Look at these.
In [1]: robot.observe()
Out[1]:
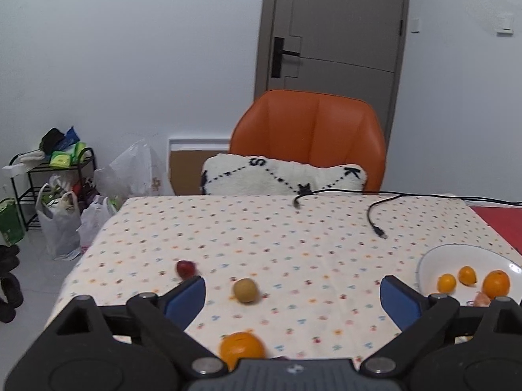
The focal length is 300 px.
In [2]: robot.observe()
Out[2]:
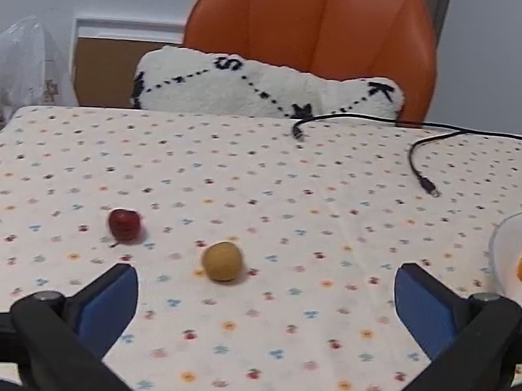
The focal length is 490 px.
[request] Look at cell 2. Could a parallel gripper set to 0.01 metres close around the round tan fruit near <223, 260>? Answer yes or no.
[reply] no
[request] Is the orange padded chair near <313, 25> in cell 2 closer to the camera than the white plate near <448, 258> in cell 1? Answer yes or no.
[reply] no
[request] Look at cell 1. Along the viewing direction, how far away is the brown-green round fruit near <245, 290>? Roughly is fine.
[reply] 0.29 metres
